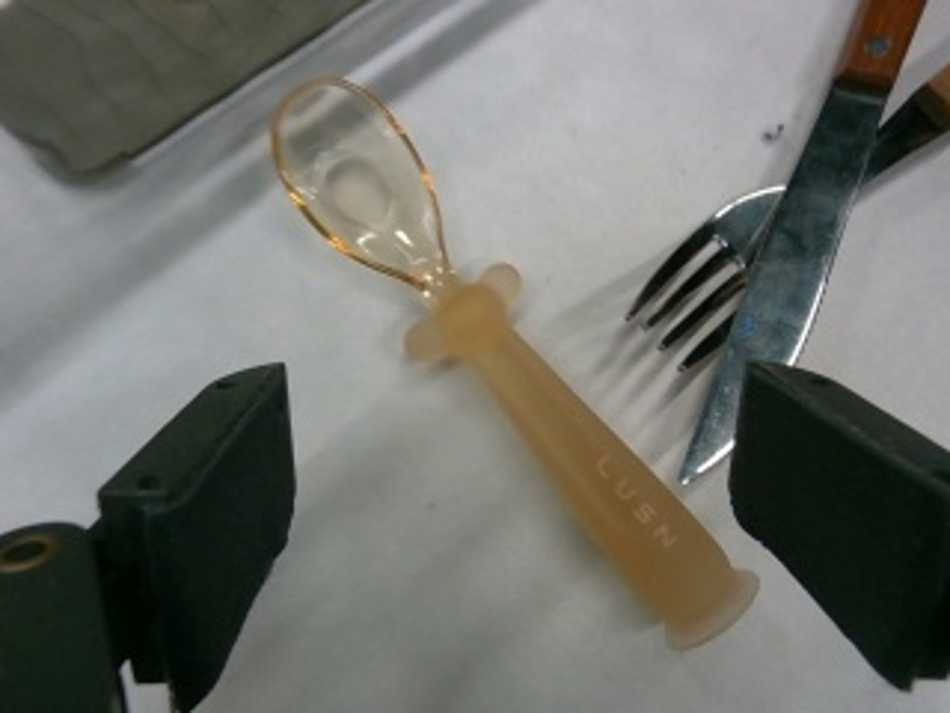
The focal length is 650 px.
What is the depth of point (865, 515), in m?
0.073
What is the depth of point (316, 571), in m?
0.123
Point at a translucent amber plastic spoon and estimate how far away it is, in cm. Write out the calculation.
Location: (354, 176)
Edge pixels: (292, 96), (714, 633)
Size in pixels = sqrt((714 - 292)**2 + (633 - 96)**2) = 683 px
True size ~ 14.0 cm
Distance from the camera = focal length * true size / size in pixels = 650 * 14.0 / 683 = 13.3 cm
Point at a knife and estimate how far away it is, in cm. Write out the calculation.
Location: (776, 313)
Edge pixels: (771, 230), (832, 252)
Size in pixels = sqrt((832 - 771)**2 + (252 - 230)**2) = 65 px
True size ~ 1.5 cm
Distance from the camera = focal length * true size / size in pixels = 650 * 1.5 / 65 = 15.0 cm
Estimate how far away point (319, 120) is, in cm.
14.5
